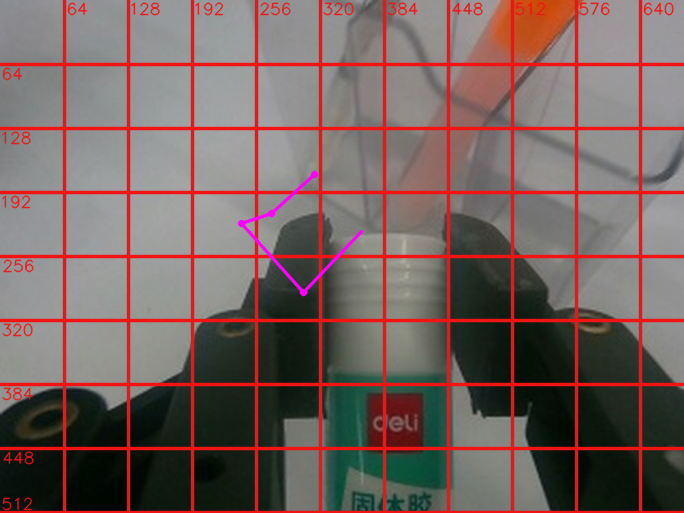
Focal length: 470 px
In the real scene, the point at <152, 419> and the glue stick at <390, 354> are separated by 4 cm, point to point.
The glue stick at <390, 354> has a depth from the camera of 9 cm.
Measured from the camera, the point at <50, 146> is 25 cm away.
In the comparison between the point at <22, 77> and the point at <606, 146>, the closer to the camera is the point at <606, 146>.
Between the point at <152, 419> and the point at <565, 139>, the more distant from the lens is the point at <565, 139>.
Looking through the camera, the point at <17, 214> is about 22 cm away.
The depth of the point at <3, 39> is 30 cm.
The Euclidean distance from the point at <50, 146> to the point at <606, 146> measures 28 cm.
